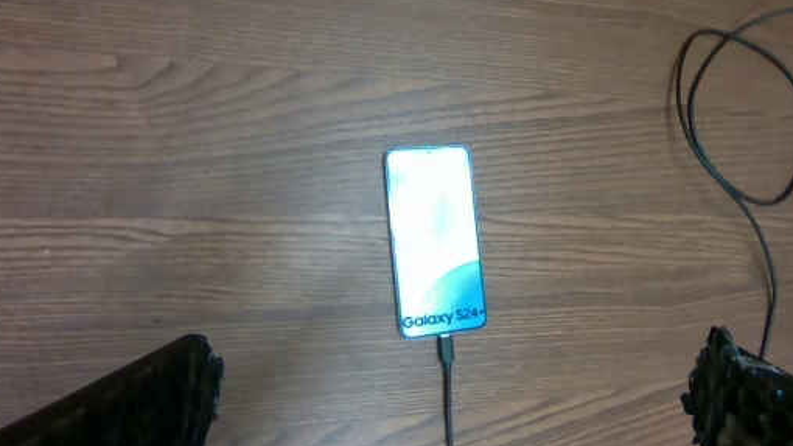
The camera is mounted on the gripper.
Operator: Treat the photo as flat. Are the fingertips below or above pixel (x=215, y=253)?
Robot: below
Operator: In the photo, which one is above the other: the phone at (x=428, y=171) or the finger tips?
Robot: the phone at (x=428, y=171)
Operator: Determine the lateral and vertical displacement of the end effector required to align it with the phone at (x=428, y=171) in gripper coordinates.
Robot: 1.2 inches left, 4.2 inches down
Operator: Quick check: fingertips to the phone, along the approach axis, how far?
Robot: 12.7 inches
